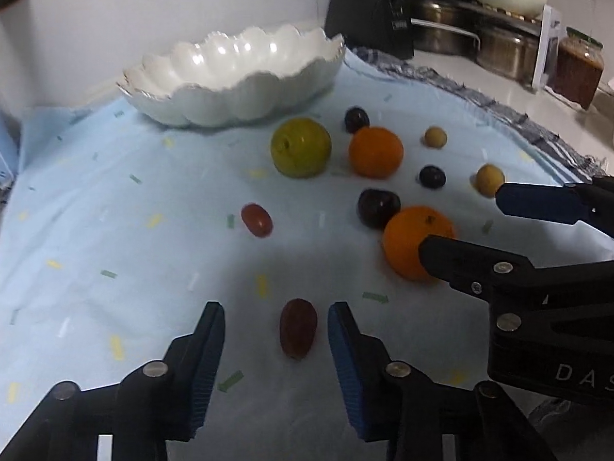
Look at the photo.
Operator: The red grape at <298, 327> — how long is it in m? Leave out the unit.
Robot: 0.032
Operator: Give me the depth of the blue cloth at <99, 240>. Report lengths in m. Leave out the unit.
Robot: 0.229
